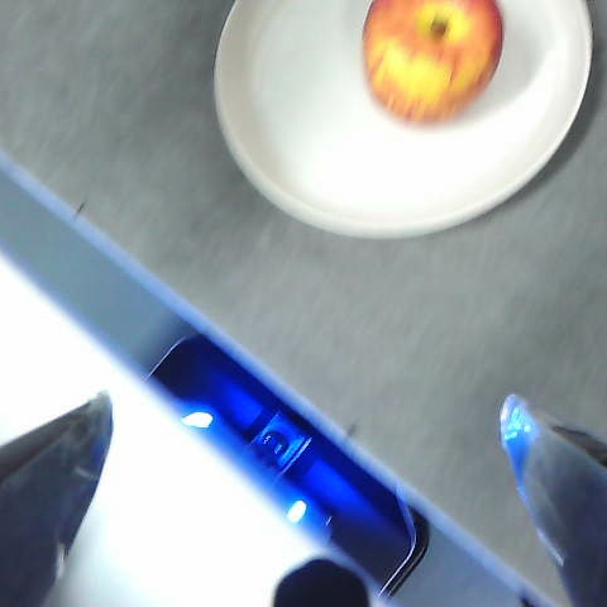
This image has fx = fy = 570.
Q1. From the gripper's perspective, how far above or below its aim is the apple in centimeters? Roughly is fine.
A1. 8 cm up

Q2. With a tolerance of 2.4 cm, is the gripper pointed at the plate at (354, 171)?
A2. No

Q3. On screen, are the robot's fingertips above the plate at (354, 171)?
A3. No

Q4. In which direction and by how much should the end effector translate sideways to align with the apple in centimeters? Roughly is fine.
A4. 6 cm to the right

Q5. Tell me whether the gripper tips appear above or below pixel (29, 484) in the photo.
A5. Above

